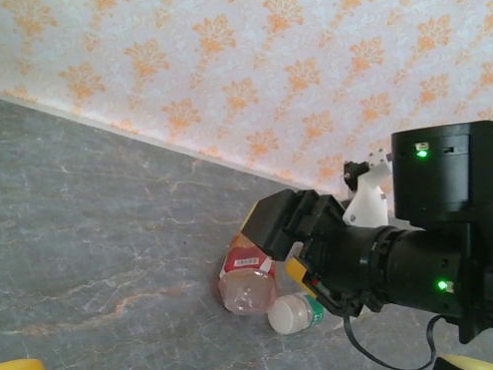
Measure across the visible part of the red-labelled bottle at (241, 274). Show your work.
True size ≈ 5.5 cm
Opposite edges: (219, 274), (274, 274)
Size in the image = 274 - 219 = 55 px
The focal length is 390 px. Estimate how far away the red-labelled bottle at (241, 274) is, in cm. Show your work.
Distance from the camera = focal length × true size / size in the image = 390 × 5.5 / 55 = 39.0 cm
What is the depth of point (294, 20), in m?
0.51
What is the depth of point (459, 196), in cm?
23.2
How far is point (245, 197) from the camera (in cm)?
58.3
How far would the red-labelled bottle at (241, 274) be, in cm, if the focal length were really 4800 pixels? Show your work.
Distance from the camera = focal length × true size / size in the image = 4800 × 5.5 / 55 = 480.0 cm
